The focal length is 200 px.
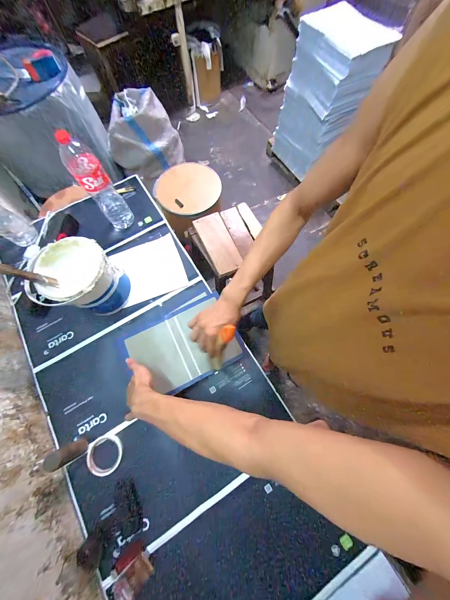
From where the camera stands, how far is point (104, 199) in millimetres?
746

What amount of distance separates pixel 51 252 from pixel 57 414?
49.6 cm

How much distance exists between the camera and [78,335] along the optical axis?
0.692 meters

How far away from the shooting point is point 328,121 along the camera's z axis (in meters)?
1.448

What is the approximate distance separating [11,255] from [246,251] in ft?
3.327

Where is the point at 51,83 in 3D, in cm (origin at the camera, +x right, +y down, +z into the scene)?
(-86.3, -107.3, 100.6)

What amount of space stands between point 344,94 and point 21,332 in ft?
7.110

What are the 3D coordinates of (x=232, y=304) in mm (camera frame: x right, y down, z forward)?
(17, 9, 425)

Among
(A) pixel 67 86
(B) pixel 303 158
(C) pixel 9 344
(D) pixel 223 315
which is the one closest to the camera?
(D) pixel 223 315

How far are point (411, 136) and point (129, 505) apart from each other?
0.927 metres

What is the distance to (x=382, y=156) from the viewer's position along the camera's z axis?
0.687 ft

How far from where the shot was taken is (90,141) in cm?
119.2

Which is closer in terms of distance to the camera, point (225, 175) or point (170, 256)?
point (170, 256)

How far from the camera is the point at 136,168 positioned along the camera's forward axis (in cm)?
147.5

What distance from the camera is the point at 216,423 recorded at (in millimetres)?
289

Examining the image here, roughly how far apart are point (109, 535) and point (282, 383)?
0.613 meters

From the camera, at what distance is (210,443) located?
0.885 feet

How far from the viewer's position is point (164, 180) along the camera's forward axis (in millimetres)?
1147

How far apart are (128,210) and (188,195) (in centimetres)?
51.2

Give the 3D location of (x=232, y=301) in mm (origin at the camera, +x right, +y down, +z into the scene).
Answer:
(15, 3, 427)

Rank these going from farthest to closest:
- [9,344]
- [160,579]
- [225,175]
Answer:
[225,175], [9,344], [160,579]

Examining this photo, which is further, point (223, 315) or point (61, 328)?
point (61, 328)

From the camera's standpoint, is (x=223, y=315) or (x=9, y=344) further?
(x=9, y=344)
